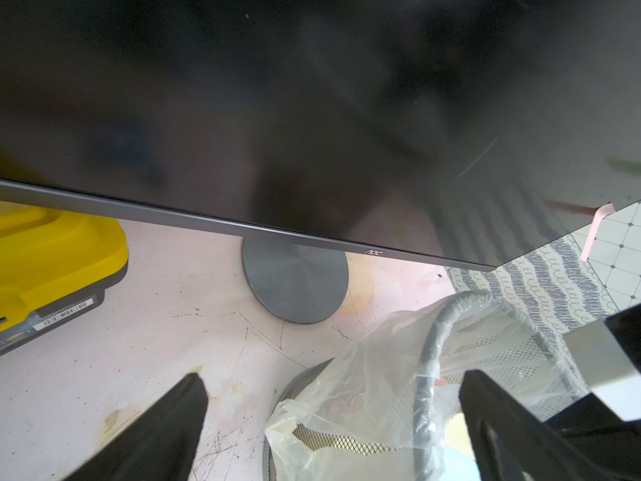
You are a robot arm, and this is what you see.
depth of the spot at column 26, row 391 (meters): 0.258
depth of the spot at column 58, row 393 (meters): 0.267
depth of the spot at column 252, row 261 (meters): 0.412
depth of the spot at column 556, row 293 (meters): 0.574
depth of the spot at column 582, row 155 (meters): 0.217
